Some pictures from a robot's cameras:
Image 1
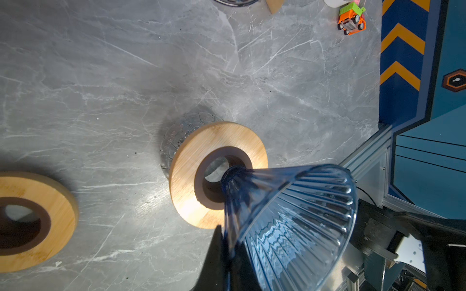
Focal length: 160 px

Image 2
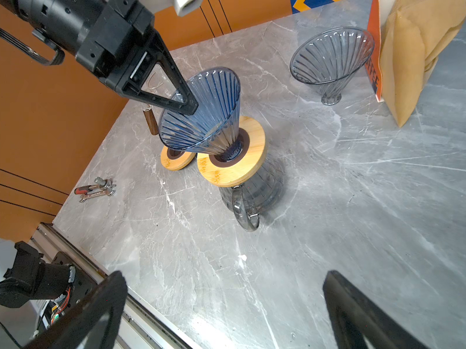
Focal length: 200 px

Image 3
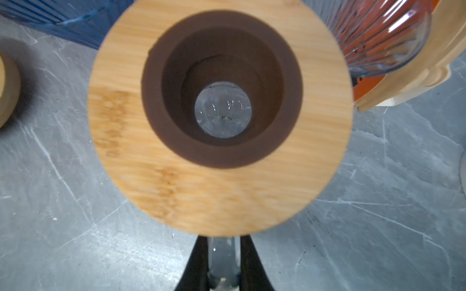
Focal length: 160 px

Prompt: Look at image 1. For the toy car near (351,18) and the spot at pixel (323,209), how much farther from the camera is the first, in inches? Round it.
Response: 7 inches.

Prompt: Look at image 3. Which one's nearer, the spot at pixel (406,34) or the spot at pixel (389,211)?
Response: Pretty sure it's the spot at pixel (406,34).

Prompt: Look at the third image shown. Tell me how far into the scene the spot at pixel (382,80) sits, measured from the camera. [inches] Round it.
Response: Roughly 6 inches from the viewpoint.

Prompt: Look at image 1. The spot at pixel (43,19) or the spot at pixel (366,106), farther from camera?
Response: That would be the spot at pixel (366,106).

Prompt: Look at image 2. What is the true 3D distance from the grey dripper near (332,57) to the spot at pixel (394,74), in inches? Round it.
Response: Somewhere around 4 inches.

